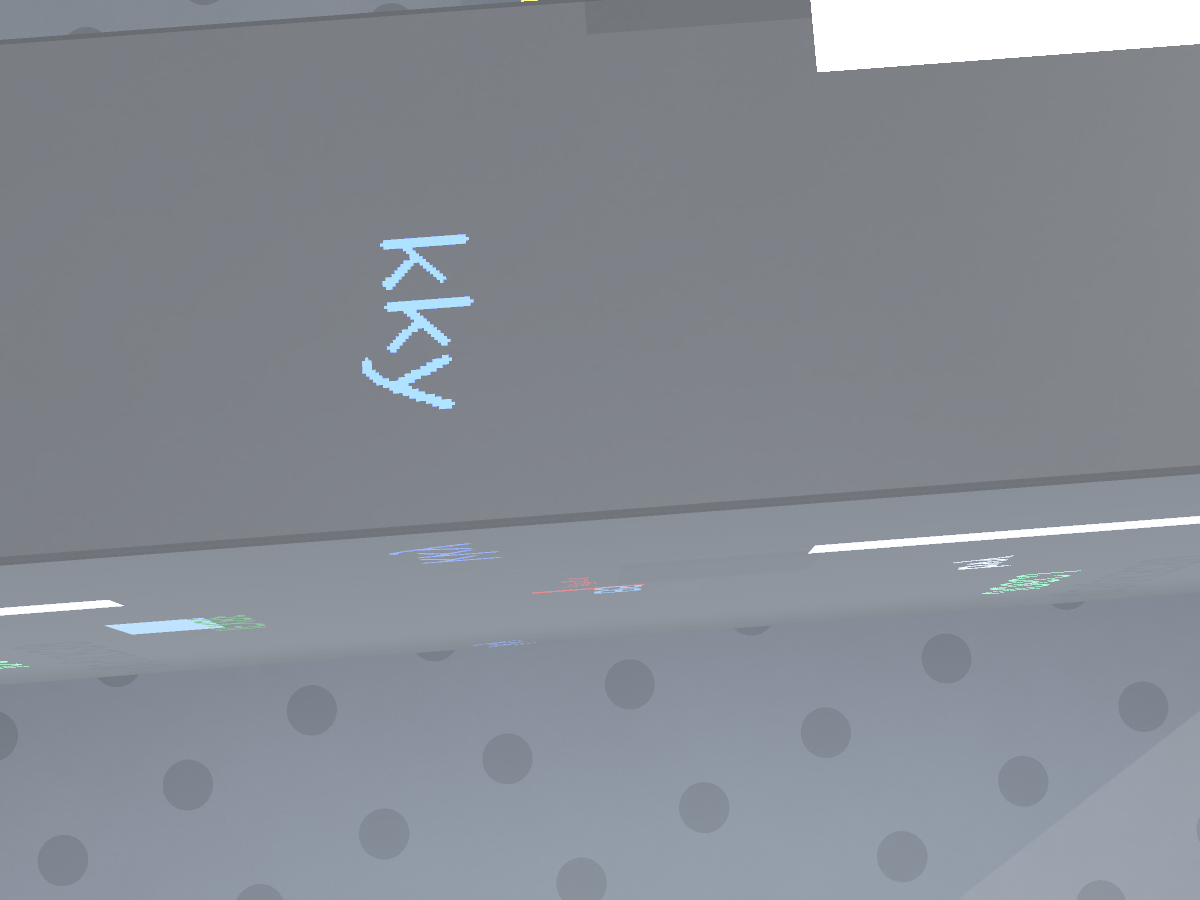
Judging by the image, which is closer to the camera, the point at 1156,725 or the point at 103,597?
the point at 103,597

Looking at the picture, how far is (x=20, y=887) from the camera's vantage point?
416mm

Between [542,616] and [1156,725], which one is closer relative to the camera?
[542,616]

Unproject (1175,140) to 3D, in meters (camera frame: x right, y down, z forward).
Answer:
(0.059, -0.032, 0.237)

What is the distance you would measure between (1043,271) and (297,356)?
0.249ft

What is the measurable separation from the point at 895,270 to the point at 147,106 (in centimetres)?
7.8

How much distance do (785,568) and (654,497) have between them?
76mm

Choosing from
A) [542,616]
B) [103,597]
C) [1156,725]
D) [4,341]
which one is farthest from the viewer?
[1156,725]

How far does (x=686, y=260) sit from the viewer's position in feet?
0.771

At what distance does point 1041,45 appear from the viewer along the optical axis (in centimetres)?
23.8

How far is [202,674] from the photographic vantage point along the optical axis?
421 mm

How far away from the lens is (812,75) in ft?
0.780

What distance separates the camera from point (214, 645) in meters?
0.363

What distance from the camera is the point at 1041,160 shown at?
0.776ft

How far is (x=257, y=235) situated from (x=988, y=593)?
0.182 m

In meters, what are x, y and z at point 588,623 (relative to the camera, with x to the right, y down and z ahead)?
(-0.002, 0.028, 0.379)

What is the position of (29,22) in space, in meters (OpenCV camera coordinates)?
(-0.108, -0.081, 0.439)

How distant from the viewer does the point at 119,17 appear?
439mm

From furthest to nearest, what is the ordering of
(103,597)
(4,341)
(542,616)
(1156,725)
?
(1156,725), (542,616), (103,597), (4,341)

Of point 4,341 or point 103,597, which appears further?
point 103,597

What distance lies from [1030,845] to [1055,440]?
0.659 feet

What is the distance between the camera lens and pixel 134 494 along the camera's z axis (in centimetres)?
23.1

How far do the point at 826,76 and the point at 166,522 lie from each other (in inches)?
3.18
